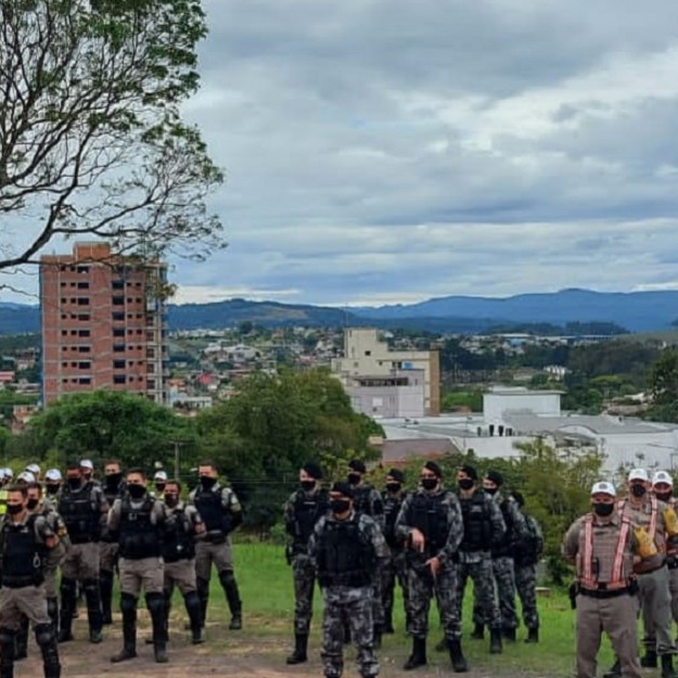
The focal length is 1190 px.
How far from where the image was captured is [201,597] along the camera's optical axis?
1344 centimetres

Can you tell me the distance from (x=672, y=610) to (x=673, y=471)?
3231 cm

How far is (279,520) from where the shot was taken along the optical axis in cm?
3826

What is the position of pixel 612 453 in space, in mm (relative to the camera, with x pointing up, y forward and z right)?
(-6070, 62592, 14421)

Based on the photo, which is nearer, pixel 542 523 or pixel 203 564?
pixel 203 564

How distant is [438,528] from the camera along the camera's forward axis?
1120cm

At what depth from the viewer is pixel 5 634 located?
34.4 ft

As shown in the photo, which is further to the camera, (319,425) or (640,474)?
(319,425)

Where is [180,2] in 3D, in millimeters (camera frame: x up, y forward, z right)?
(4549, 16113, -2144)

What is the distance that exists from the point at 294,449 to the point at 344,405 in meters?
6.32

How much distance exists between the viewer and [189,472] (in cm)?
4253

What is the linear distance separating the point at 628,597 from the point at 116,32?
392 inches

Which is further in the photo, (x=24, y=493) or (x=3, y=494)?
(x=3, y=494)

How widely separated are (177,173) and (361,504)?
6.13 meters

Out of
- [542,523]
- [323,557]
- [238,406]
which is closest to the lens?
[323,557]

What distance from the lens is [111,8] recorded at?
1567 centimetres

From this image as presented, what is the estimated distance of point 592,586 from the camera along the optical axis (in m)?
9.63

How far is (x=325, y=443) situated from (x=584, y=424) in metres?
30.8

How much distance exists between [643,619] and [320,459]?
33.9m

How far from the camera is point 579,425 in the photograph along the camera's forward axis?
76.6 metres

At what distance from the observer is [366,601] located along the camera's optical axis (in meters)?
10.2

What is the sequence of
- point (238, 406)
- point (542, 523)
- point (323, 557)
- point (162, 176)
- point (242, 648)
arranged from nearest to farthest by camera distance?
point (323, 557)
point (242, 648)
point (162, 176)
point (542, 523)
point (238, 406)

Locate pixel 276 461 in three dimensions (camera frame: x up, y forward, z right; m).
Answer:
(-5.12, 49.36, -2.63)
